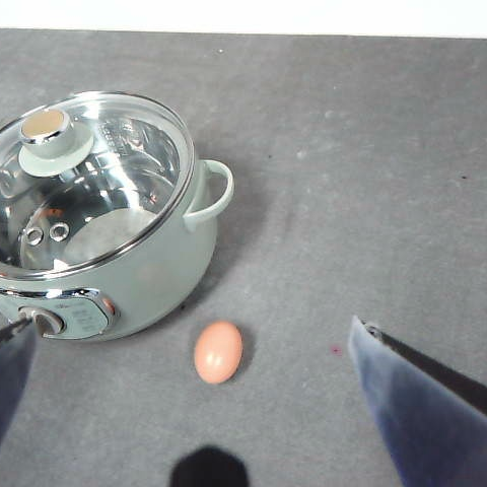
- During a left-to-right gripper sweep in the camera's view, is the lid reached after or before the gripper's present spot?
- before
- Seen from the wrist camera, if the lid were carried over to a box held by the gripper, which way would the lid move, right or left?
- right
- If objects in the photo were listed from top to bottom, which of the egg seen at x=219, y=345 or the lid would come earlier?
- the lid
- If you slide a sheet of paper up over the printed photo from its bottom edge, which of the egg seen at x=219, y=345 or the lid gets hidden first?
- the egg
